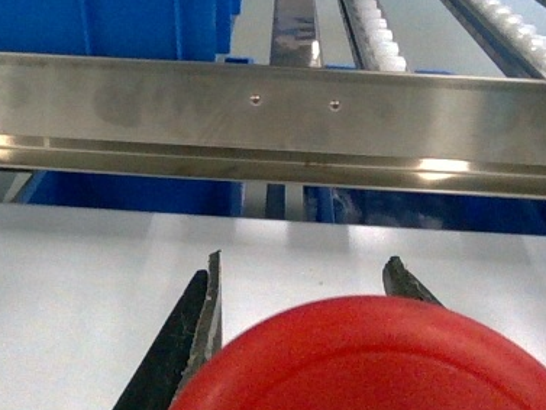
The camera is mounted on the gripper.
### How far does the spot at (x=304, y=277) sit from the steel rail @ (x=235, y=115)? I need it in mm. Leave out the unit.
160

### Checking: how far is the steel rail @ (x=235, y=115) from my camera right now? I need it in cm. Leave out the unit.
40.9

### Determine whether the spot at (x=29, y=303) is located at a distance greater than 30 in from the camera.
Nope.

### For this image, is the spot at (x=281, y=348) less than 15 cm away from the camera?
Yep.

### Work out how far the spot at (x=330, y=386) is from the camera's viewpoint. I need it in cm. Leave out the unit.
6.7

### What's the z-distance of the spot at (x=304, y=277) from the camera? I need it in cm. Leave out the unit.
49.6

